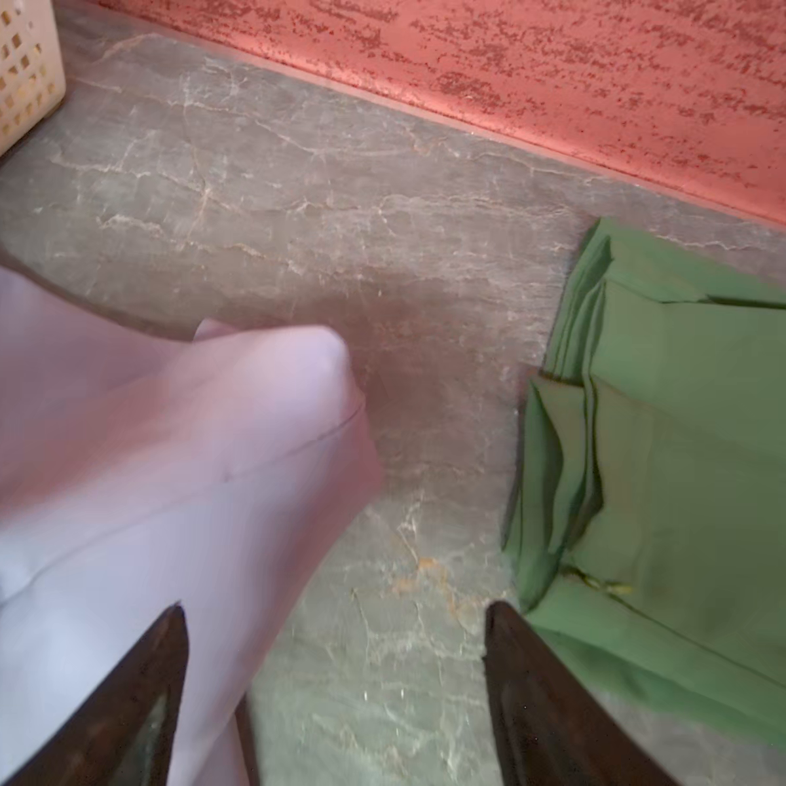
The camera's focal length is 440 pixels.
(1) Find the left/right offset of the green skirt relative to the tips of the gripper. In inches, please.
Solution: 8.3 inches to the right to line up with the green skirt.
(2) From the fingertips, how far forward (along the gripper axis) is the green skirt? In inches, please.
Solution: 5.1 inches more.
